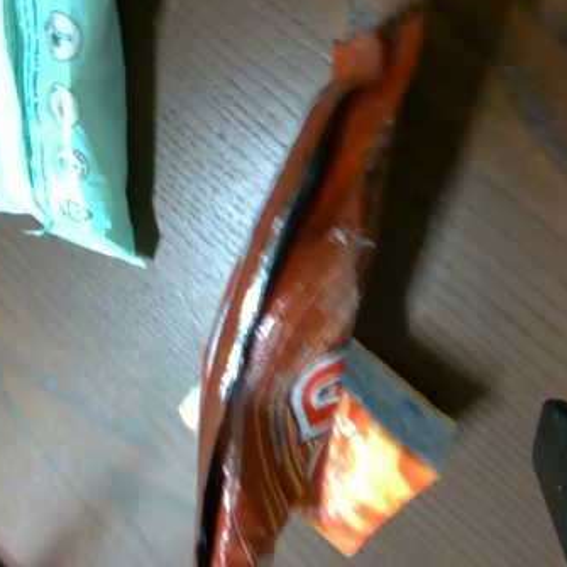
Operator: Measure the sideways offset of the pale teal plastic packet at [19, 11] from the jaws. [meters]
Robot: left 0.06 meters
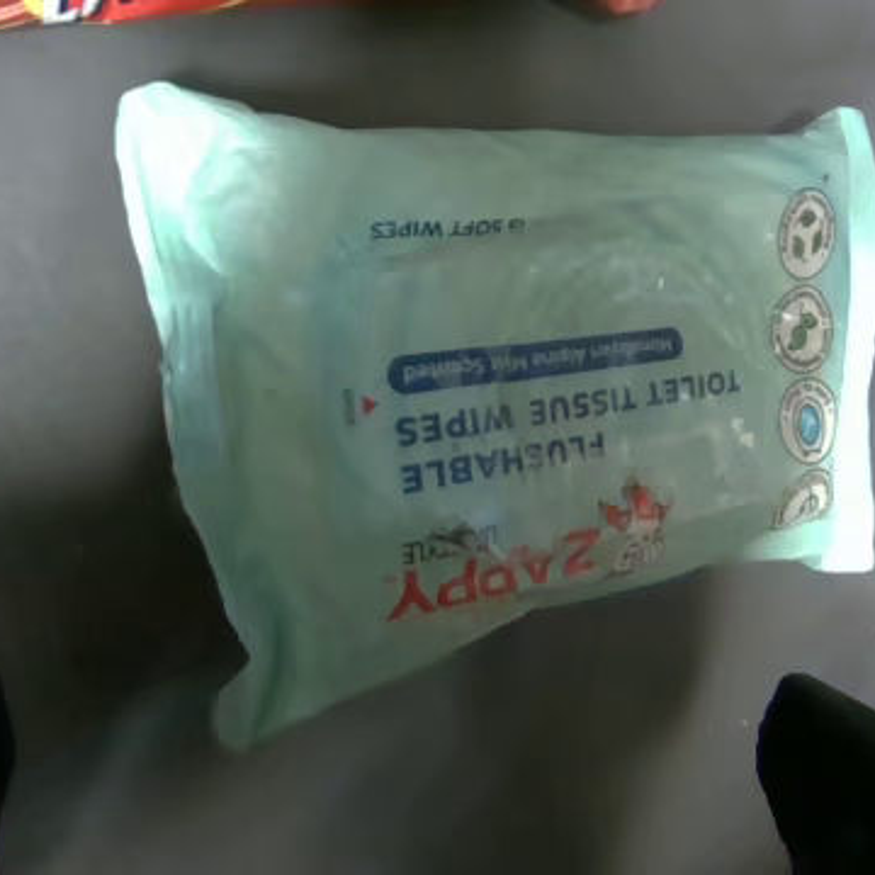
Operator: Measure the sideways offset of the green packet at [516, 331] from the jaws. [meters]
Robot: right 0.02 meters
